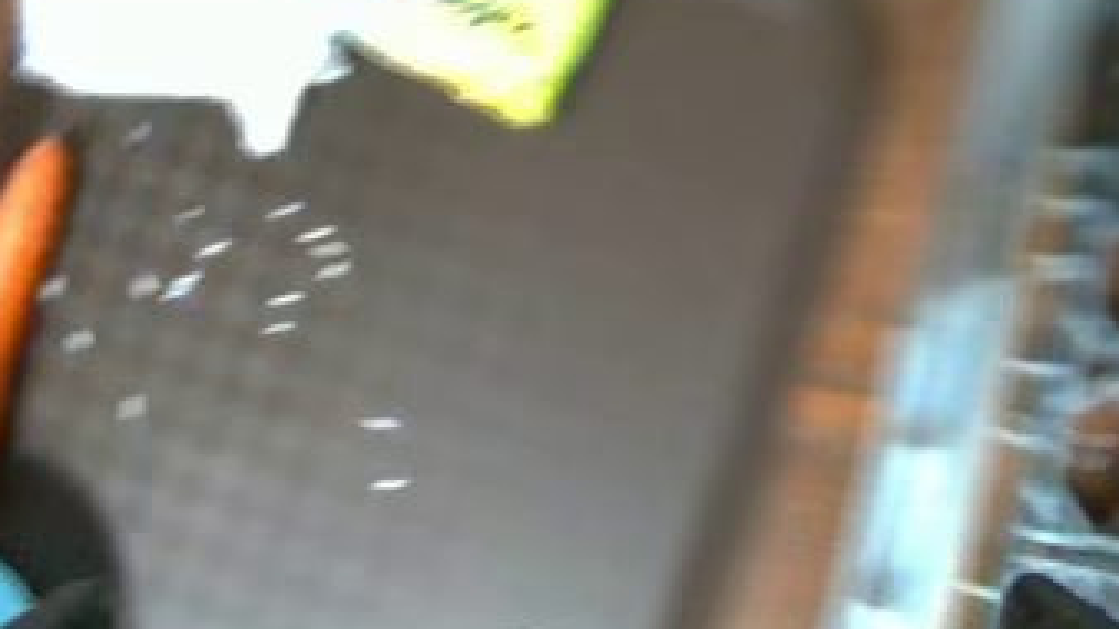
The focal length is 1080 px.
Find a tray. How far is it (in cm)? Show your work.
Pixel: (402, 435)
Edge pixels: (33, 340), (767, 419)
Apparent size = sqrt((767 - 33)**2 + (419 - 340)**2) = 738 px
Real size ~ 25.6 cm
Depth = focal length * real size / apparent size = 1080 * 25.6 / 738 = 37.5 cm
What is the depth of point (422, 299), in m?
0.361
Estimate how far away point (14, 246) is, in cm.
37.2
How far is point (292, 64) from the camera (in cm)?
36.9
